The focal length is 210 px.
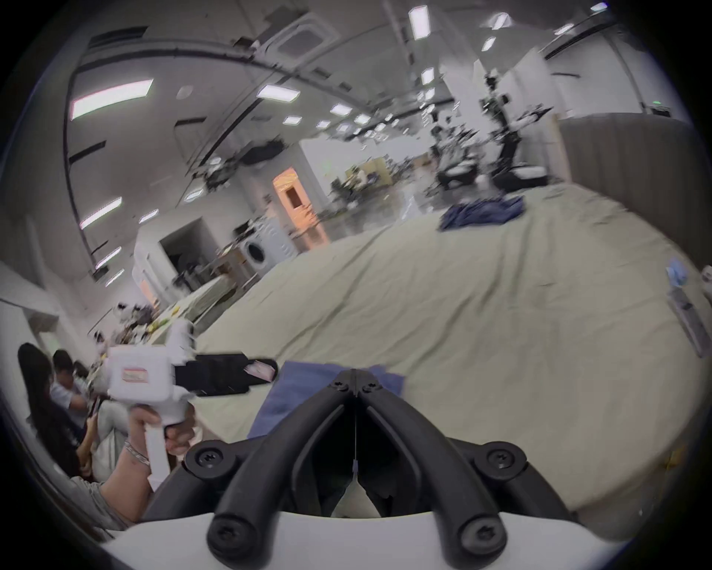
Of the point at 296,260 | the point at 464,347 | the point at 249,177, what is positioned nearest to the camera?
the point at 464,347

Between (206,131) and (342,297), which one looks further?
(206,131)

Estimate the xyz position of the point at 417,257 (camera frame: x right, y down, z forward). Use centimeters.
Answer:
(19.8, -9.0, 65.1)

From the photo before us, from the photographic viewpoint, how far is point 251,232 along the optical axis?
9.262ft

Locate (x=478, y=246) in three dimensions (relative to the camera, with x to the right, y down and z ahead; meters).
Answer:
(0.360, -0.116, 0.549)

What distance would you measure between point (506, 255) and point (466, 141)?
13.092ft

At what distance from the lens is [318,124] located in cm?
625.6

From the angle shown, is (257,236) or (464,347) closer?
(464,347)

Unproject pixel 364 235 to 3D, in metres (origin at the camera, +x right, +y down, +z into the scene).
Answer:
(0.048, -0.282, 1.158)

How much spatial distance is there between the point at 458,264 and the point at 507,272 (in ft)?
0.456

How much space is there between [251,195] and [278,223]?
18.893 ft

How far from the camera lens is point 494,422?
18.5cm

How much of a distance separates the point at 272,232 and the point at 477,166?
4.118 m

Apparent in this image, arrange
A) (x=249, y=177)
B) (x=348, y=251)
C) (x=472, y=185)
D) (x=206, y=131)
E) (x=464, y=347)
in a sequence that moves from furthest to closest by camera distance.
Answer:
(x=249, y=177), (x=206, y=131), (x=472, y=185), (x=348, y=251), (x=464, y=347)

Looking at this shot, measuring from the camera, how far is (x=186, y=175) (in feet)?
17.408

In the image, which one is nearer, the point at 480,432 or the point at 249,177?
the point at 480,432

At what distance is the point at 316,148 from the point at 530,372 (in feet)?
27.112

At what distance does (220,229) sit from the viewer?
6402 mm

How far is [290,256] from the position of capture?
129.19 inches

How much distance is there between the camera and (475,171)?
3.343 metres

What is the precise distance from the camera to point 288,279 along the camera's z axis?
1045mm

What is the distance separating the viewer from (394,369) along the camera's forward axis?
330mm

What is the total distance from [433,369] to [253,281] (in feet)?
12.266
